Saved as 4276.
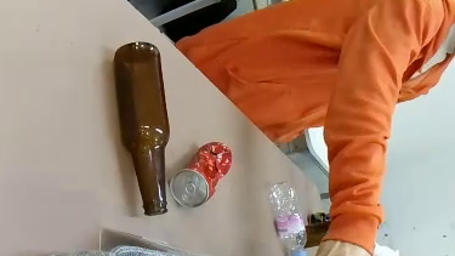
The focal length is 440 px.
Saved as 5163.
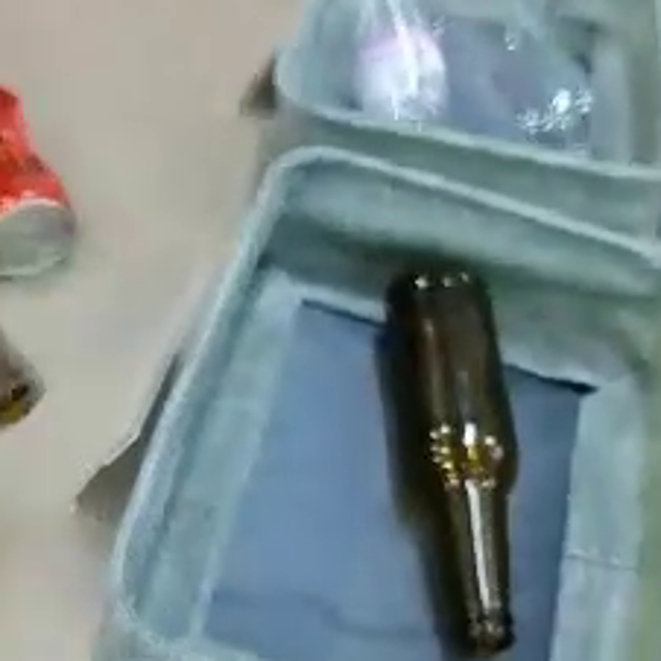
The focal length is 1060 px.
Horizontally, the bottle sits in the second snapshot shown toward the right.
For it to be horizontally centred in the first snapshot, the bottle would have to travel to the right.
